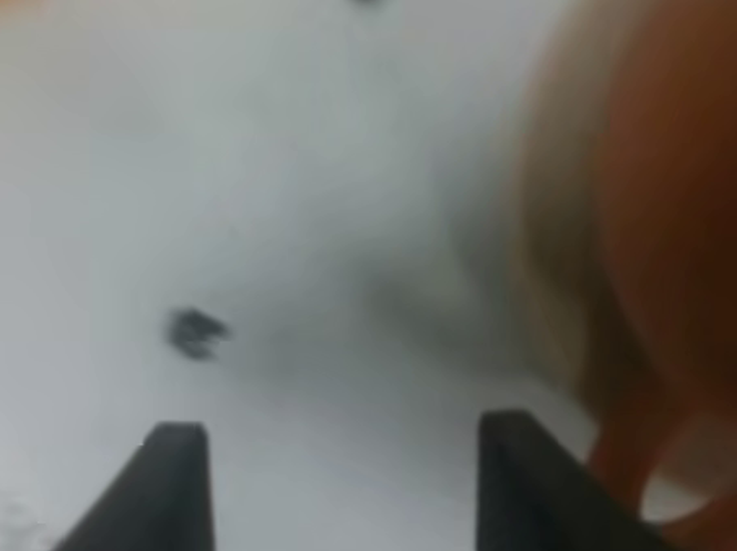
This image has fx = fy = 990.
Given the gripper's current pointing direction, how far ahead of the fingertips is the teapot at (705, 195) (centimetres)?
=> 5.7 cm
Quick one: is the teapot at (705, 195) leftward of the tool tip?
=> no
